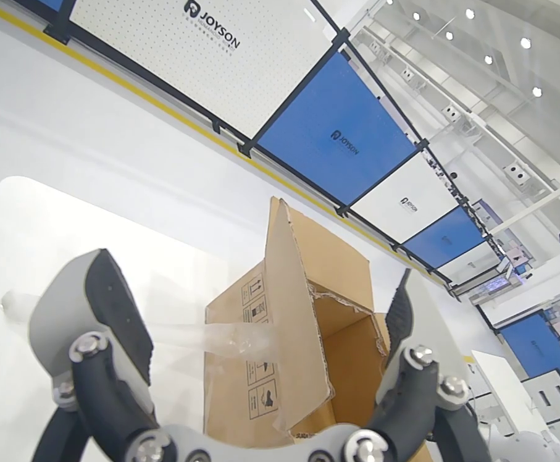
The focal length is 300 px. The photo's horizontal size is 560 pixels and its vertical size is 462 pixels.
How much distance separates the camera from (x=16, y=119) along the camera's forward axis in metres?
1.169

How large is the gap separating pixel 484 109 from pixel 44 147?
7.432 meters

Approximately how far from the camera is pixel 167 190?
1.600 m

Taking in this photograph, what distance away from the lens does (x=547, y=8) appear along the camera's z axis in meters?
4.293

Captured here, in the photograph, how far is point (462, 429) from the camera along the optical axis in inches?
2.88

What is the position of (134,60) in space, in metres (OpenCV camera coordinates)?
(-0.957, -1.124, 1.941)

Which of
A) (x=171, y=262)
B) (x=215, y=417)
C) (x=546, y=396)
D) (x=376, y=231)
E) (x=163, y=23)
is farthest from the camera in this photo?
(x=376, y=231)

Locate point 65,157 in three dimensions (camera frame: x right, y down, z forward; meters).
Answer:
(-0.939, -0.325, 1.240)

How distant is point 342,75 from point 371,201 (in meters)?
1.513

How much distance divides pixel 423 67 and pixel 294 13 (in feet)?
18.051

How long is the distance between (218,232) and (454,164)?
6.107m

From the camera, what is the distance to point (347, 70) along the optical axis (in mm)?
2341

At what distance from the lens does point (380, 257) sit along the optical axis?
359.0 centimetres

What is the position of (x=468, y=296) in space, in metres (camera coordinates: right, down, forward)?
(3.443, 1.205, 5.426)

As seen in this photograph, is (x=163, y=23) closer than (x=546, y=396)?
Yes

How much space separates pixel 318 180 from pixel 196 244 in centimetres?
185.1

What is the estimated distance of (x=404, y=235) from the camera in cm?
410.1

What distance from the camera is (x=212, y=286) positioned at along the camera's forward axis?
55.6 centimetres

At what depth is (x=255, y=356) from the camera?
0.358 meters

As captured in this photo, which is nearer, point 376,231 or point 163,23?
point 163,23

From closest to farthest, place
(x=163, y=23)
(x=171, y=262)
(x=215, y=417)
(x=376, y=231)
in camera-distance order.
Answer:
1. (x=215, y=417)
2. (x=171, y=262)
3. (x=163, y=23)
4. (x=376, y=231)

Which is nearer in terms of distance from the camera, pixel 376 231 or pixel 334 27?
pixel 334 27

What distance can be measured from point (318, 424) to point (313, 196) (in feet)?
9.108
